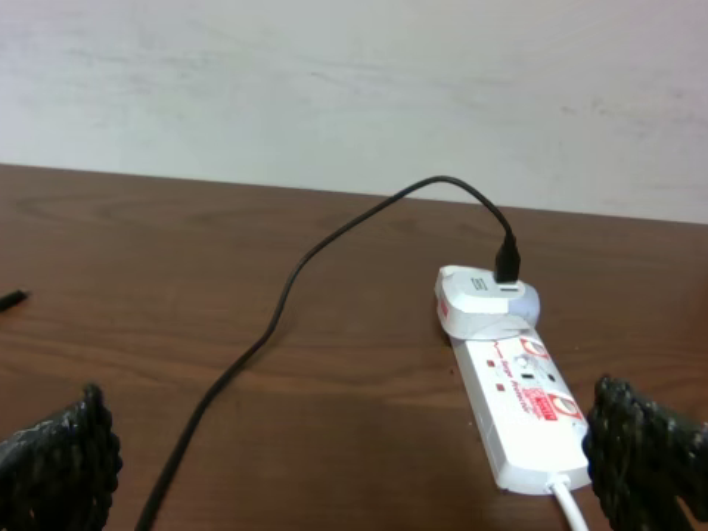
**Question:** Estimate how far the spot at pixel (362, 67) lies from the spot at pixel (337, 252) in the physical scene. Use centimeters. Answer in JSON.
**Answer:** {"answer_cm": 22.3}

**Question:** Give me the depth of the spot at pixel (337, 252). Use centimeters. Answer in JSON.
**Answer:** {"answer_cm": 48.6}

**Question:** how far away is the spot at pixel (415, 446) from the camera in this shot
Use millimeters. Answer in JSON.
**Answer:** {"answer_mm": 293}

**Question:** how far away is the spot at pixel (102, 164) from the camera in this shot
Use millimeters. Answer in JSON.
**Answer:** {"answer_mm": 592}

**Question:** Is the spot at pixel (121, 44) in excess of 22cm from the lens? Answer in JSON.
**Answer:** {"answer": true}

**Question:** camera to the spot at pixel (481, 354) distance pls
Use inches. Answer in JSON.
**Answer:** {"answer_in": 13.2}

